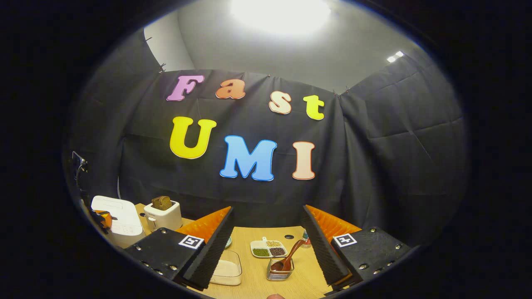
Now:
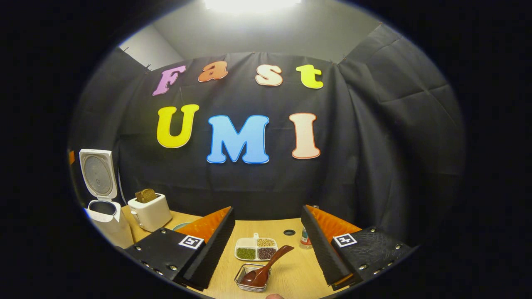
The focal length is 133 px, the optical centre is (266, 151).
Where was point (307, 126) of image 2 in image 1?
[307, 153]
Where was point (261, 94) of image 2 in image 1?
[272, 120]
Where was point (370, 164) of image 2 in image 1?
[353, 186]
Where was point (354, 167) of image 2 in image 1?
[340, 187]
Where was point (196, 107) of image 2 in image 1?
[213, 123]
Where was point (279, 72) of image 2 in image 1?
[289, 100]
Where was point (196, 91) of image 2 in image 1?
[213, 106]
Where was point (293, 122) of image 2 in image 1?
[296, 149]
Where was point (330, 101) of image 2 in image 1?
[327, 131]
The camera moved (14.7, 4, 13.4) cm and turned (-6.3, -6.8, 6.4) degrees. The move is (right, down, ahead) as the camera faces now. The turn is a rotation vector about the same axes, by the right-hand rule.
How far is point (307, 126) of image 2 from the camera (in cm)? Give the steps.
Match in image 1: (307, 153)
Lens distortion: too large to triangulate
Depth ≈ 73.1 cm
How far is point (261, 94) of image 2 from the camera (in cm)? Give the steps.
Match in image 1: (272, 120)
Lens distortion: too large to triangulate
Depth ≈ 73.9 cm
